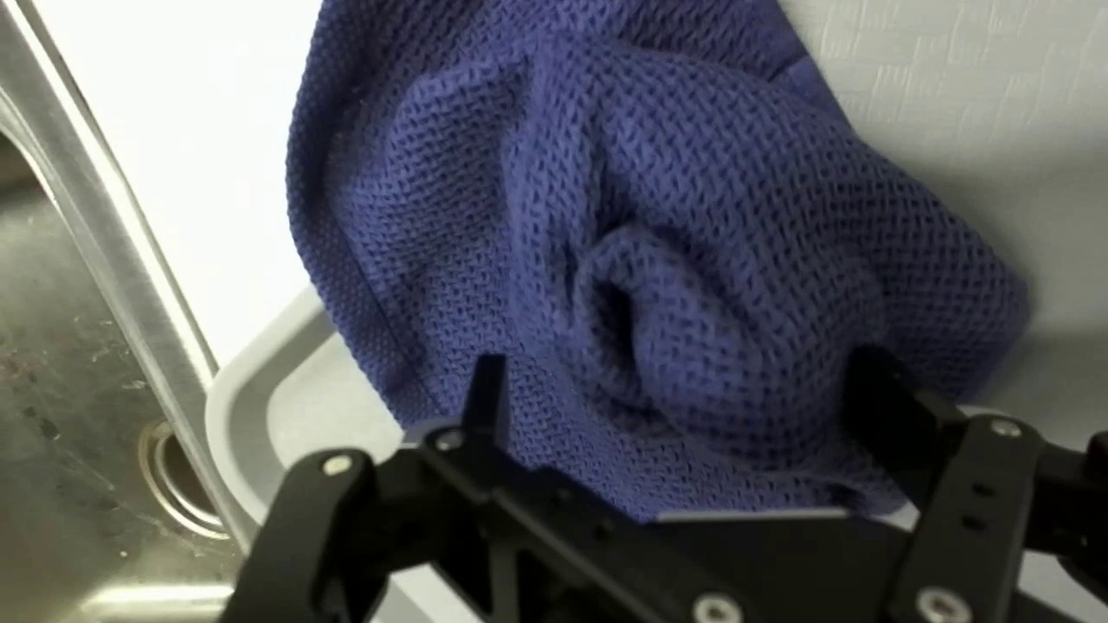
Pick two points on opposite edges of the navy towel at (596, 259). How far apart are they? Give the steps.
Actual size ≈ 21.2 cm
Endpoints: (303, 259), (998, 259)
Size in pixels = 998 - 303 = 695 px
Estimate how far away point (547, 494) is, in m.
0.092
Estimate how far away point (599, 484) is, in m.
0.252
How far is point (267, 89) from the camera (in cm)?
23.2
